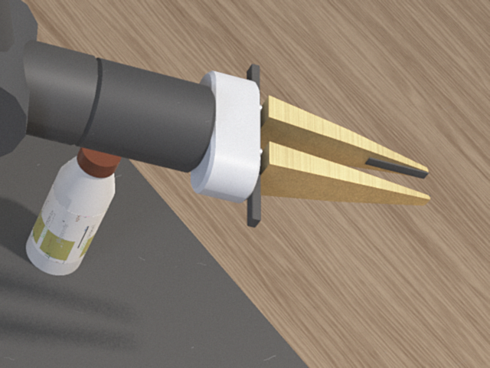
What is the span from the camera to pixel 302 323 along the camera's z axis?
2.407 m

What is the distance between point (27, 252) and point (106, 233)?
0.072 metres

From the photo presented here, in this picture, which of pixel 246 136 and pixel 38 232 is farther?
pixel 38 232

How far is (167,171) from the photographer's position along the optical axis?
249.6 cm

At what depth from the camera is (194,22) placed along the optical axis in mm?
2715

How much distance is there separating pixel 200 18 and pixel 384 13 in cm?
33.5

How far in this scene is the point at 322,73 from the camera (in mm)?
2748

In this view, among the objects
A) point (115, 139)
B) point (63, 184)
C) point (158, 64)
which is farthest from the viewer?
point (158, 64)

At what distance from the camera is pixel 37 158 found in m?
1.465

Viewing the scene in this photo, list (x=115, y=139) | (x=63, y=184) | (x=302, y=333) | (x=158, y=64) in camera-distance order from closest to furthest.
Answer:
1. (x=115, y=139)
2. (x=63, y=184)
3. (x=302, y=333)
4. (x=158, y=64)

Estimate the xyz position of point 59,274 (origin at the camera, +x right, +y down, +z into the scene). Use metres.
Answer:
(-0.141, 0.069, 1.395)

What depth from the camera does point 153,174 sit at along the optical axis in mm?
2482

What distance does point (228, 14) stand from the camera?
2755mm

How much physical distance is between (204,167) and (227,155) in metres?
0.016

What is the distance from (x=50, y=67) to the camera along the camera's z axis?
1.089m

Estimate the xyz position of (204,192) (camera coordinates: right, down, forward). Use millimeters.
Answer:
(-25, 5, 1126)

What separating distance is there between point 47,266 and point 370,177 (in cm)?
32.4

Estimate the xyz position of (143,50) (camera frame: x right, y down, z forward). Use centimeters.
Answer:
(-14.6, -19.1, 263.4)

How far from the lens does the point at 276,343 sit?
56.35 inches

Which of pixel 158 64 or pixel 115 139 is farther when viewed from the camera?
pixel 158 64

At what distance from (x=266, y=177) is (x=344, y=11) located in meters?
1.745

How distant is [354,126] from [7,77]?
65.47 inches
